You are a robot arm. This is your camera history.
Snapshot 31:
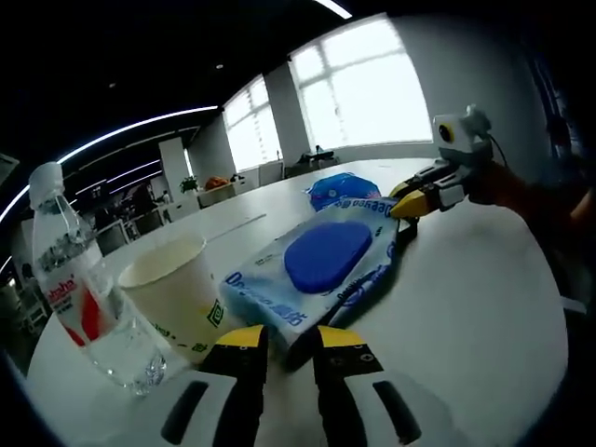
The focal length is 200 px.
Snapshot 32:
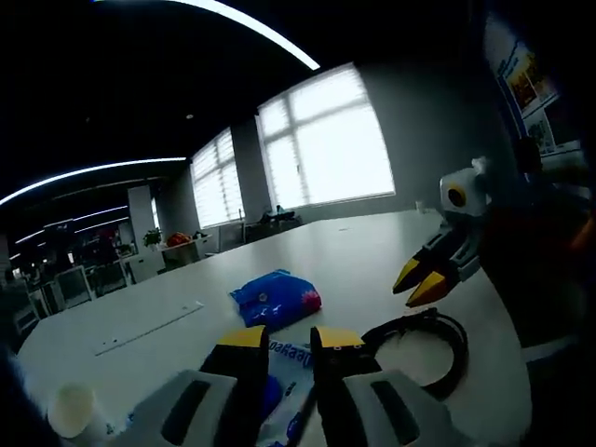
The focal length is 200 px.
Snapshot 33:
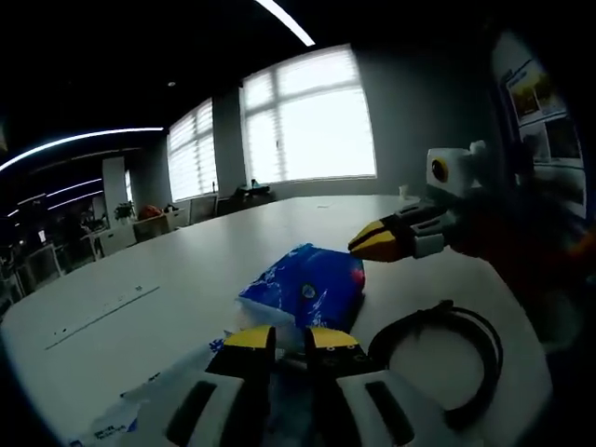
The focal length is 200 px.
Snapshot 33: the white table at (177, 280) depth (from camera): 0.317 meters
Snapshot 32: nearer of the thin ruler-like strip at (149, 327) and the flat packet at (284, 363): the flat packet
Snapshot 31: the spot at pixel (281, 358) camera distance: 0.118 meters
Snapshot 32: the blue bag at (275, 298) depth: 0.294 meters
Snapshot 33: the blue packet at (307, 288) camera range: 0.173 meters
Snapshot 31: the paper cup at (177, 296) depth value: 0.094 meters
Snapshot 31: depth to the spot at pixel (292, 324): 0.123 meters
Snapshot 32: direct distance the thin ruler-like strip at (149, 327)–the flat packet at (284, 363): 0.324 meters
